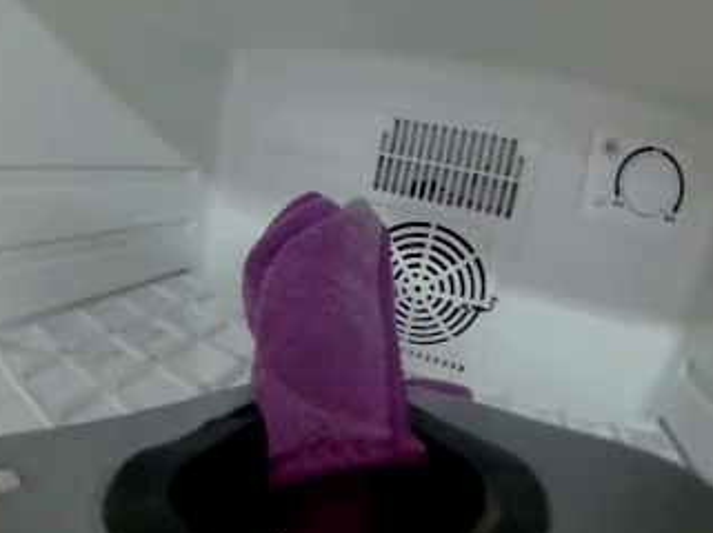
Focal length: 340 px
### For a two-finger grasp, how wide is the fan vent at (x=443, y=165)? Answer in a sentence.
The real-world width of the fan vent at (x=443, y=165) is close to 4.6 centimetres.

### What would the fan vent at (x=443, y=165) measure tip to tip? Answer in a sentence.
Measured end to end, the fan vent at (x=443, y=165) is approximately 8.3 centimetres.

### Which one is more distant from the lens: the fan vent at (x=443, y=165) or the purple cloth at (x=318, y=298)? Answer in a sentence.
Of the fan vent at (x=443, y=165) and the purple cloth at (x=318, y=298), the one sitting further away is the fan vent.

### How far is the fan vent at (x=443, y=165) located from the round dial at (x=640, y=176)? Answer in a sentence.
The segment joining the fan vent at (x=443, y=165) and the round dial at (x=640, y=176) has a length of 10.9 centimetres.

